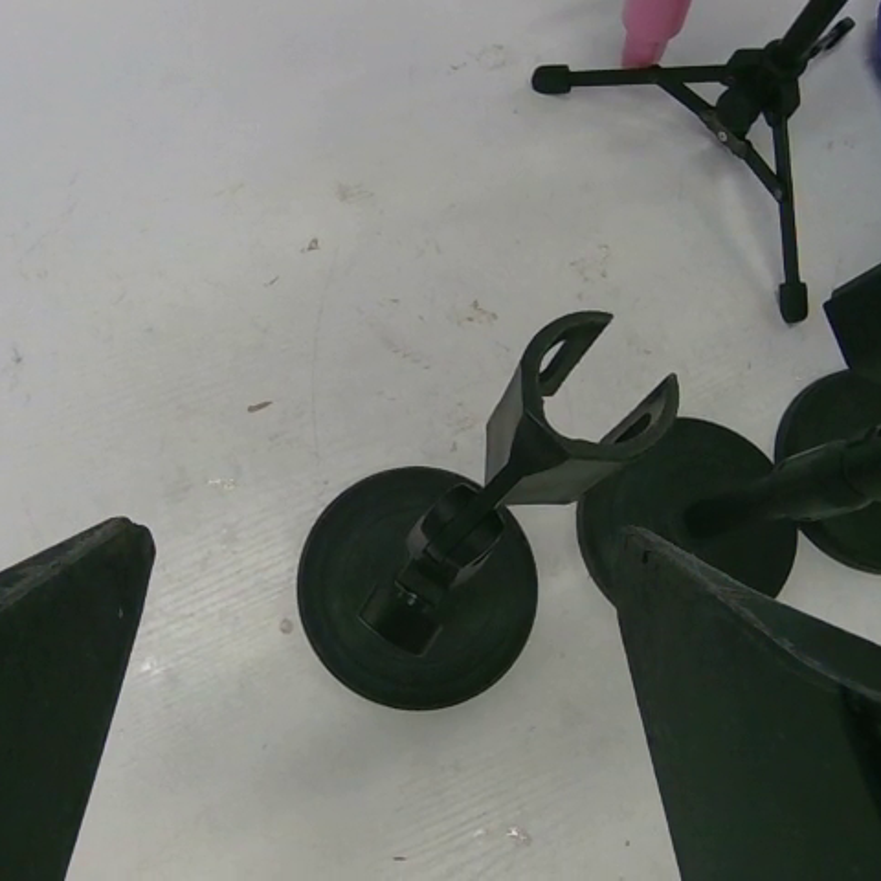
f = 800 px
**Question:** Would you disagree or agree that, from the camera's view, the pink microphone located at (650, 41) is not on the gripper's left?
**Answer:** agree

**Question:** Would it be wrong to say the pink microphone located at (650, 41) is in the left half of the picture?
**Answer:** yes

